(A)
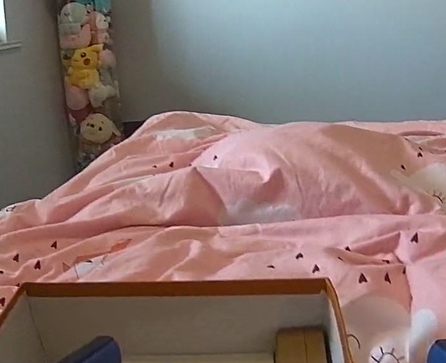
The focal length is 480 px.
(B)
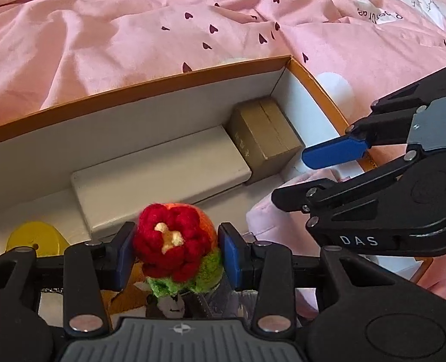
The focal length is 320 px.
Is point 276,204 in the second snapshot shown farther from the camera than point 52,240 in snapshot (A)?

no

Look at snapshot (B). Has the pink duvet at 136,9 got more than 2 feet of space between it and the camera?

no

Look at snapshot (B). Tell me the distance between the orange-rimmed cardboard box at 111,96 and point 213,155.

0.4 feet

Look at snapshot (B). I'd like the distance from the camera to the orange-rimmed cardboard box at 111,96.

0.6 feet

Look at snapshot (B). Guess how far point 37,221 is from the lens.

0.8 feet

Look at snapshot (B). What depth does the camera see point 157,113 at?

0.8 feet

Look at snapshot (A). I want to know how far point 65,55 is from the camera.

6.7 feet

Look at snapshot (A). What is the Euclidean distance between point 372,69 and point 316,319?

5.6 feet

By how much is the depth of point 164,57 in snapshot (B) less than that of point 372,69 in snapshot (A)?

5.3 feet

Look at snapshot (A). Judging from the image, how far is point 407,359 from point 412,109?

5.6 feet

